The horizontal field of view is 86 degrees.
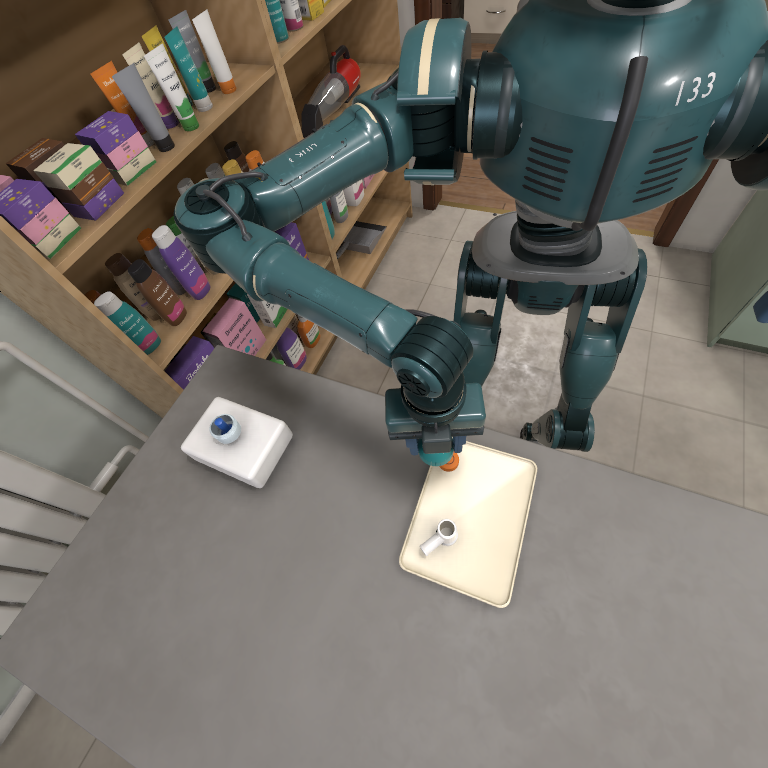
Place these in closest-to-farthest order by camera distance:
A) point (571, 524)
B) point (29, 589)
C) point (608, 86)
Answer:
point (608, 86) < point (571, 524) < point (29, 589)

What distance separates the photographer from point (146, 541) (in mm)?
666

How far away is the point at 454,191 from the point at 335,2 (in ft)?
4.13

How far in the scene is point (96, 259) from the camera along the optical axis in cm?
111.4

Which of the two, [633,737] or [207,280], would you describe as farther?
[207,280]

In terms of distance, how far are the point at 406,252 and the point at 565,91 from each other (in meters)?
1.77

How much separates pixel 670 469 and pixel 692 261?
1.07 meters

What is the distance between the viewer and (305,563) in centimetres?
61.9

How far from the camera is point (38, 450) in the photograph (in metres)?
1.12

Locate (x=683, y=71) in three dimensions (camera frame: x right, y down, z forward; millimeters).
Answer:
(296, -309, 407)

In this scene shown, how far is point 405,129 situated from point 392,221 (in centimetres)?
173.6

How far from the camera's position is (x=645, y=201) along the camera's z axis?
19.93 inches

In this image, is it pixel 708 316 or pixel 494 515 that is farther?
pixel 708 316

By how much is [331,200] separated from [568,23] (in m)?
1.30

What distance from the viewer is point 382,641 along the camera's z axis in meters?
0.56

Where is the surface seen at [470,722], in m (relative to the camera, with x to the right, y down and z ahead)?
(0.105, 0.411, 0.500)

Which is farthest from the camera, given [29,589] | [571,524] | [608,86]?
[29,589]

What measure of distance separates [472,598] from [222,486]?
1.427 ft

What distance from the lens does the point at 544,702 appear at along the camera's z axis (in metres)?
0.50

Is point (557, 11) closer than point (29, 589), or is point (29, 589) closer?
point (557, 11)

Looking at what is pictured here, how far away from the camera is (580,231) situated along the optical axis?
2.314 ft

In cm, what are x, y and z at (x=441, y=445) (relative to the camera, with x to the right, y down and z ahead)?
(6.4, 6.8, 45.6)

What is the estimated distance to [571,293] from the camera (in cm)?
81.4
